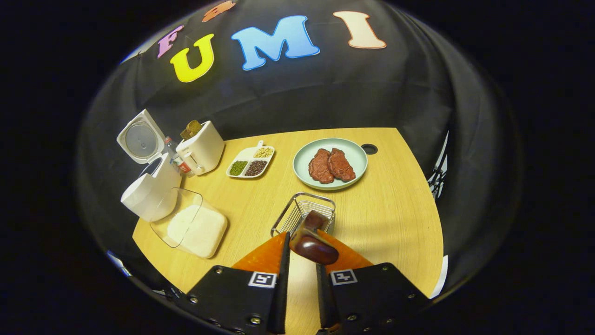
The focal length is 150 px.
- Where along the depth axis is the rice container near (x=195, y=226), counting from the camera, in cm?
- 22.0 centimetres
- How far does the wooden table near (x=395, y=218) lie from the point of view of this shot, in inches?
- 9.4 inches
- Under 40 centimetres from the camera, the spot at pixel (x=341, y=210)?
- yes
